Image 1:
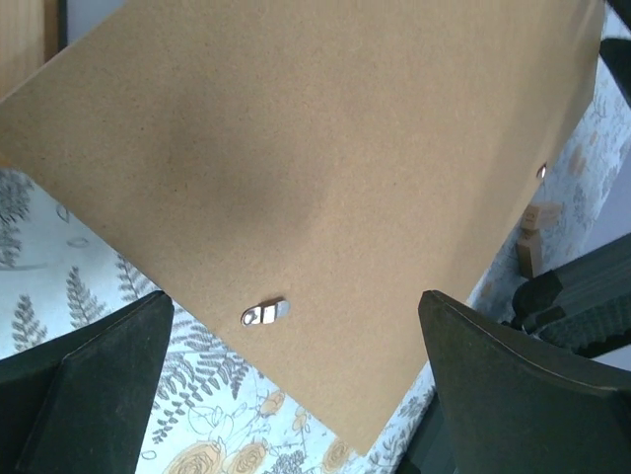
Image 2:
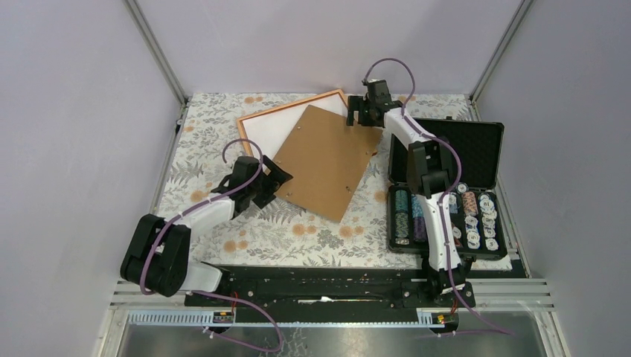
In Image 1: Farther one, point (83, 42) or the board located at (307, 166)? The board located at (307, 166).
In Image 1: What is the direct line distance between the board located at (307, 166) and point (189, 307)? 7.2 cm.
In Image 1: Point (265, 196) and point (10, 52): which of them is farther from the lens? Point (265, 196).
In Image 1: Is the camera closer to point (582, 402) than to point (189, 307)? Yep.
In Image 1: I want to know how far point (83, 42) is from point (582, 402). 13.5 cm.
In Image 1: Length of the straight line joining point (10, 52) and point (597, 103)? 58.5 cm.
